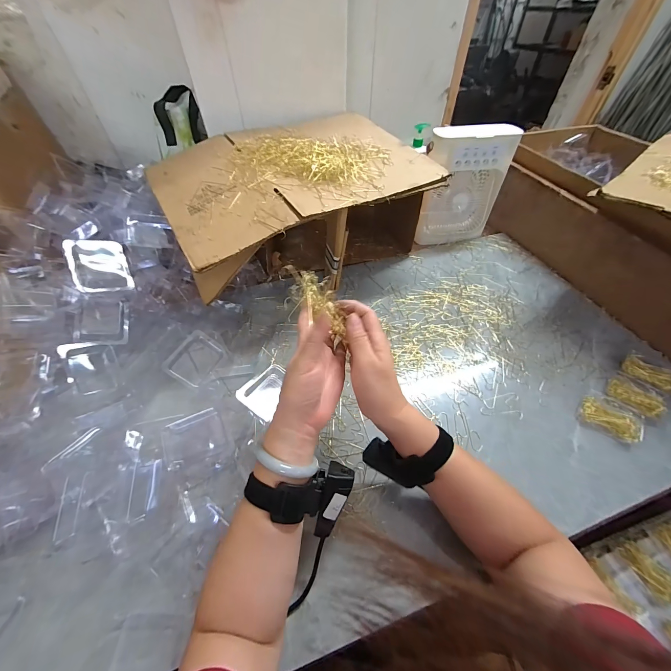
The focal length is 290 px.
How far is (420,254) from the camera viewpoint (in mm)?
749

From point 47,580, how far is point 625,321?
1.046 metres

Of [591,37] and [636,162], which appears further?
[591,37]

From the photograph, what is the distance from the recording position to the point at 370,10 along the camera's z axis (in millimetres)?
708

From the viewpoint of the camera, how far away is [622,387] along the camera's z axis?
18.87 inches

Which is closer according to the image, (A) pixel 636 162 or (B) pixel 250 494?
(B) pixel 250 494

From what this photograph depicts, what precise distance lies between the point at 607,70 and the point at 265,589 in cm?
184.1

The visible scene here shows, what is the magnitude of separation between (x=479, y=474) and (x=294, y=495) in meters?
0.195

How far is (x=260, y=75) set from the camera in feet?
2.058

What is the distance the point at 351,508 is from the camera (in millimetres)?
382

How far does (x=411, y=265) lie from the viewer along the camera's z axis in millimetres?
715

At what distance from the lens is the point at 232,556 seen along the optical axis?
0.877ft

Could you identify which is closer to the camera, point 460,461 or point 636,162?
point 460,461

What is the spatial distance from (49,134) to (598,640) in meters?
1.244

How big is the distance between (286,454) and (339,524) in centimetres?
16.0

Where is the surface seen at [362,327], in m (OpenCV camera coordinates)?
(0.030, -0.009, 0.323)

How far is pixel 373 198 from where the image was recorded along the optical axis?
1.634 ft

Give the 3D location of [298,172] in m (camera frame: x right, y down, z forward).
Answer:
(-0.067, -0.297, 0.523)

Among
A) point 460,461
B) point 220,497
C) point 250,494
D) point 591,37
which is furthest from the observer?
point 591,37

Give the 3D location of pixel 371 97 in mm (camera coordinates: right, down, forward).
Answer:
(105, -691, 837)

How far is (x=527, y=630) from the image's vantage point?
0.872ft

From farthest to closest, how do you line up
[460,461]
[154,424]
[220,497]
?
[154,424] → [220,497] → [460,461]

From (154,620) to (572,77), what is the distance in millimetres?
2099
